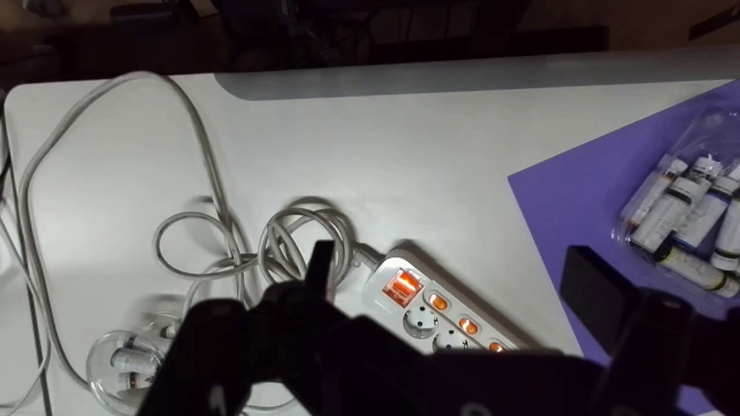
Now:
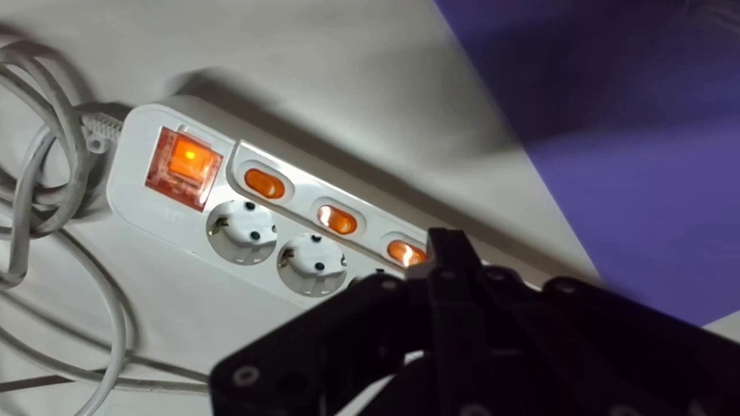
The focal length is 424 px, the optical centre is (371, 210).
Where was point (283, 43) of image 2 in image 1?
[455, 236]
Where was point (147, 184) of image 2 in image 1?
[382, 290]
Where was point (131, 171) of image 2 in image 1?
[378, 284]
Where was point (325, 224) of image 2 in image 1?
[463, 327]
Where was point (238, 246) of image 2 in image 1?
[410, 327]
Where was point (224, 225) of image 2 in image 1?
[407, 315]
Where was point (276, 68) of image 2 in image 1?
[448, 245]
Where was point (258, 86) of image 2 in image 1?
[437, 251]
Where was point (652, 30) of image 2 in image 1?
[633, 268]
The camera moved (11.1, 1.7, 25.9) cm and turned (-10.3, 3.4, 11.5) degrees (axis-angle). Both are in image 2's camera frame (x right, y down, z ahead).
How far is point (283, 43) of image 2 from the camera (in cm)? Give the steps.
Match in image 1: (455, 236)
Lens distortion: small
With the camera's turn undone = (455, 236) rotated by (10.3, -3.4, -11.5) degrees = (426, 145)
Parallax in x = 426 - 283 = 143 px
Pixels from centre = 426 - 371 = 55 px
Depth = (focal length · move right - pixels from centre · move ahead) / parallax = (424 · 11.1 - 55 · 25.9) / 143 = (4706.4 - 1424.5) / 143 = 3281.9 / 143 = 23.0 cm
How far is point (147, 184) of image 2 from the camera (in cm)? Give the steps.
Match in image 1: (382, 290)
Lens distortion: small
With the camera's turn undone = (382, 290) rotated by (10.3, -3.4, -11.5) degrees = (365, 212)
Parallax in x = 365 - 147 = 218 px
Pixels from centre = 365 - 371 = -6 px
Depth = (focal length · move right - pixels from centre · move ahead) / parallax = (424 · 11.1 - (-6) · 25.9) / 218 = (4706.4 - (-155.4)) / 218 = 4861.8 / 218 = 22.3 cm
